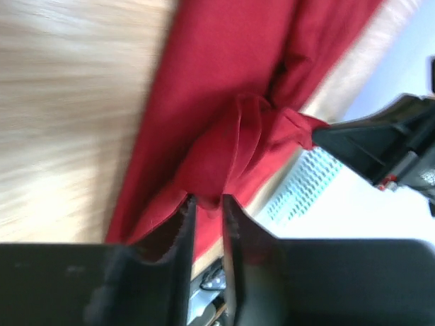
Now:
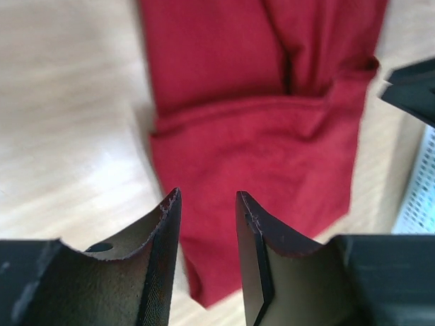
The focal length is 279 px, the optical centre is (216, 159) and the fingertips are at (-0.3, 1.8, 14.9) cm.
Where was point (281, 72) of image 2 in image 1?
[272, 74]
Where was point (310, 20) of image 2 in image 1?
[320, 29]
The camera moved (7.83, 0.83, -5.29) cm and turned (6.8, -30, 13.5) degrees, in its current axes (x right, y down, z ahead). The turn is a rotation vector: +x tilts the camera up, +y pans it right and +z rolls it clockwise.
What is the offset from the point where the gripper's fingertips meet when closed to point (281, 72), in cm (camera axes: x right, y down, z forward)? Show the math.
Same point in image 1: (272, 74)
Lens distortion: small
With the camera's turn undone = (272, 74) rotated by (-6.8, 30, -13.5) degrees = (427, 59)
Disparity in x = 427 - 281 = 146 px
Pixels from centre = 427 - 216 = 211 px
Depth = (focal length × move right - pixels from centre × move ahead) / disparity = (279 × 7.83 - 211 × (-5.29)) / 146 = (2184.57 - (-1116.19)) / 146 = 3300.76 / 146 = 22.6 cm
Right of the camera = (x - centre x) × depth / focal length = (281 - 216) × 22.6 / 279 = 5.3 cm
Down from the camera = (y - centre y) × depth / focal length = (72 - 159) × 22.6 / 279 = -7.0 cm
Offset = (right, down, depth) - fingertips = (5.3, -7.0, 22.6) - (-0.3, 1.8, 14.9) = (5.6, -8.8, 7.7) cm
If I closed now, would that point be between the fingertips? no
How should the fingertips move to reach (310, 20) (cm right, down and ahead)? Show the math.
Same point in image 1: (320, 29)
Lens distortion: small
With the camera's turn undone = (320, 29) rotated by (-6.8, 30, -13.5) degrees = (484, -21)
Disparity in x = 484 - 310 = 174 px
Pixels from centre = 484 - 216 = 268 px
Depth = (focal length × move right - pixels from centre × move ahead) / disparity = (279 × 7.83 - 268 × (-5.29)) / 174 = (2184.57 - (-1417.72)) / 174 = 3602.29 / 174 = 20.7 cm
Right of the camera ≈ 7.0 cm
Down from the camera ≈ -10.5 cm
Offset = (right, down, depth) - fingertips = (7.0, -10.5, 20.7) - (-0.3, 1.8, 14.9) = (7.3, -12.3, 5.8) cm
If I closed now, would that point be between the fingertips? no
